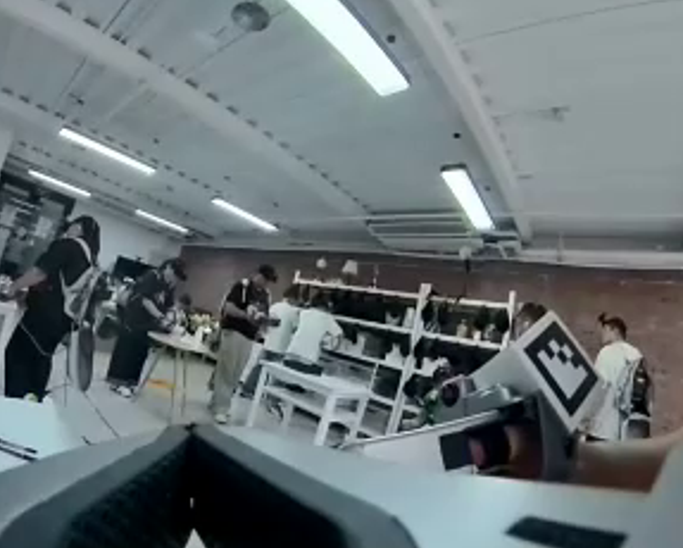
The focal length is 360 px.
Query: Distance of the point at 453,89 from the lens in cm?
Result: 213
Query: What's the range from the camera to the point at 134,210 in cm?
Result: 403
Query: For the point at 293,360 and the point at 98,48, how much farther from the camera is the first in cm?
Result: 131
